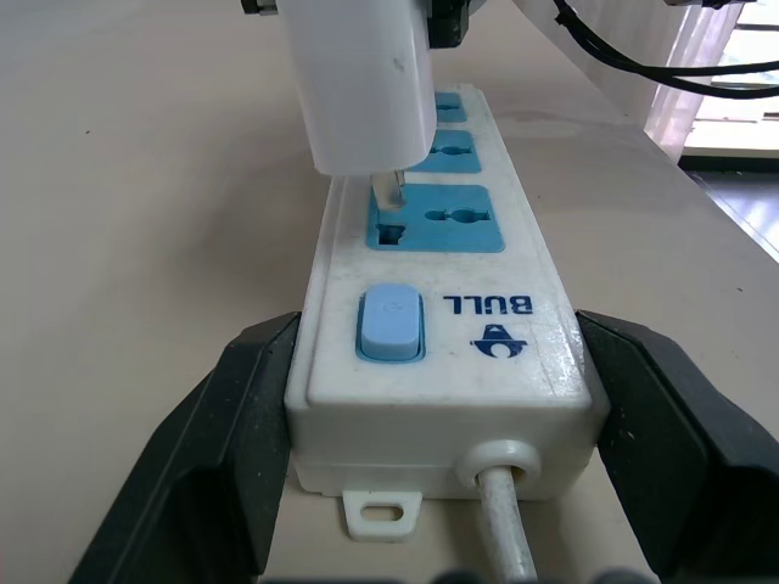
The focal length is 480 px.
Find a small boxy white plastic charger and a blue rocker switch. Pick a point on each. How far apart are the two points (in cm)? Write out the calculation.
Small boxy white plastic charger: pixel (359, 80), depth ≈ 7.9 cm
Blue rocker switch: pixel (390, 323), depth ≈ 9.0 cm
Gap across the image ≈ 4.1 cm
Depth gap = 9.0 − 7.9 = 1.1 cm
Distance = √(gap across the image² + depth gap²) = √(4.1² + 1.1²) = 4.2 cm
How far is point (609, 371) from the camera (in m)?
0.083
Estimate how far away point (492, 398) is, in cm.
8.0
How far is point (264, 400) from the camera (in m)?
0.075
